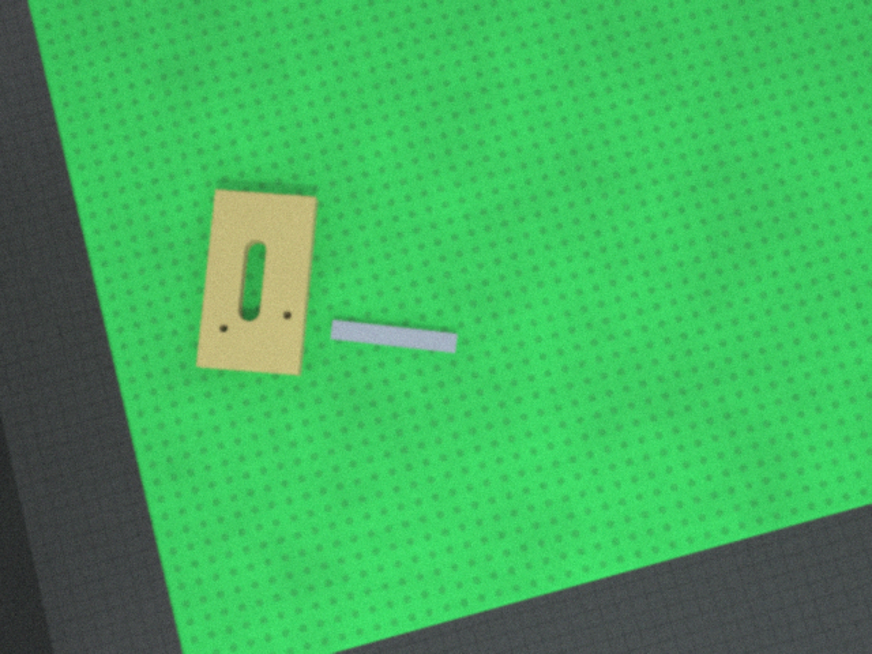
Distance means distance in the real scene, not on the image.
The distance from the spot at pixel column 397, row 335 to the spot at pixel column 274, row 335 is 3.1 inches.
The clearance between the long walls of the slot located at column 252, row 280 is 0.6 inches.
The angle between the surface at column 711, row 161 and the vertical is 90°.
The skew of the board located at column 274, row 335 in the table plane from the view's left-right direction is 85°.
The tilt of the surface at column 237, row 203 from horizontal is 0°.
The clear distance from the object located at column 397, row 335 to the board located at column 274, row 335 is 0.7 inches.
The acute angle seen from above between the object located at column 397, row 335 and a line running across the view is 7°.
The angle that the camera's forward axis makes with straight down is 7°.
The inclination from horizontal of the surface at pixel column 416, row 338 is 0°.
